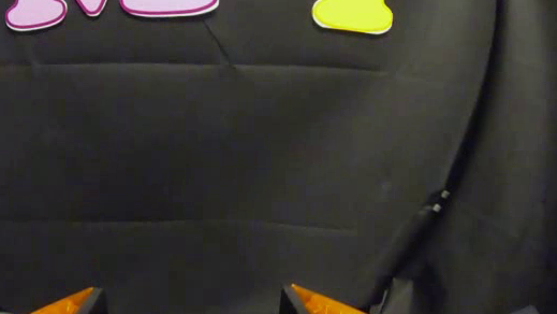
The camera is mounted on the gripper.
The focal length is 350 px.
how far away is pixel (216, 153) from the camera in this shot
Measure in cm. ~62.0 cm.
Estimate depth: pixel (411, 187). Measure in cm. ~77.7 cm.
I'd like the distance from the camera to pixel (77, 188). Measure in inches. ~23.2 in.
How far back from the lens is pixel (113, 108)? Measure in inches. ~21.1 in.
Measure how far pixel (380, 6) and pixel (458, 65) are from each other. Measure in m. ~0.248 m.
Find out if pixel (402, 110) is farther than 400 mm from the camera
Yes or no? Yes.
